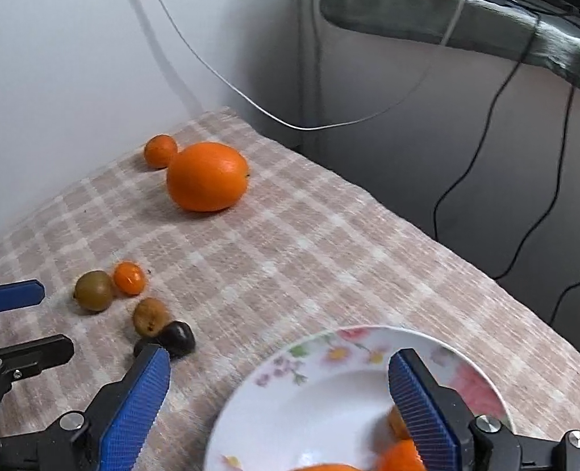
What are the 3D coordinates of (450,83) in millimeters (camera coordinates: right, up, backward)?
(179, 172, -334)

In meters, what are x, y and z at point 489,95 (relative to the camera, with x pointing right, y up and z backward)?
(0.209, 0.151, -0.304)

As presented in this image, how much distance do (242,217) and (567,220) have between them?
0.342 metres

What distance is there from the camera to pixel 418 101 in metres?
0.384

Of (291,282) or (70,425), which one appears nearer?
(70,425)

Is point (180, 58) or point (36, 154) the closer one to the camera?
point (36, 154)

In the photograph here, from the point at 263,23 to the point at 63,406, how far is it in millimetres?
496

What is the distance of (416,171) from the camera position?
44.3cm

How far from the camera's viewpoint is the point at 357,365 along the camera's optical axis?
0.653 ft

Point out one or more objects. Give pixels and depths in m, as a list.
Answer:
- mandarin [405, 470]: 0.141 m
- plate [275, 413]: 0.183 m

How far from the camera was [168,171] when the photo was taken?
0.304 meters

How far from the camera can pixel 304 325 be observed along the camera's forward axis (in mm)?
242

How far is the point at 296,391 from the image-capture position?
19.1 centimetres

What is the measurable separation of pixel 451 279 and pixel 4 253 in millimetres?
448

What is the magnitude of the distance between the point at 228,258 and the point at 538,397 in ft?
0.898

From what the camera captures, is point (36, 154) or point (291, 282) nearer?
point (291, 282)

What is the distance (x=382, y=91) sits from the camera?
0.421 m

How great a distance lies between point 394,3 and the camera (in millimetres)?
330
